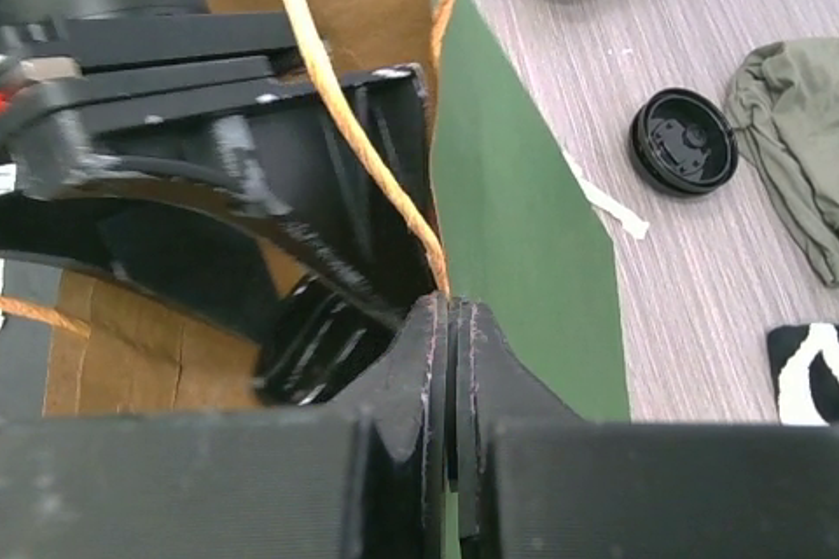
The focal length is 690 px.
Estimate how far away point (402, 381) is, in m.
0.096
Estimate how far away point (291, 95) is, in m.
0.159
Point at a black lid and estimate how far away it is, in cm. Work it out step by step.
Pixel: (682, 140)
Opposite edges: (644, 107), (720, 184)
Span in the image = √((720 - 644)² + (184 - 107)²) = 108 px
Physical span ≈ 8.6 cm
Distance from the camera = focal length × physical span / span in the image = 690 × 8.6 / 108 = 54.9 cm
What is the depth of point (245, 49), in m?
0.176
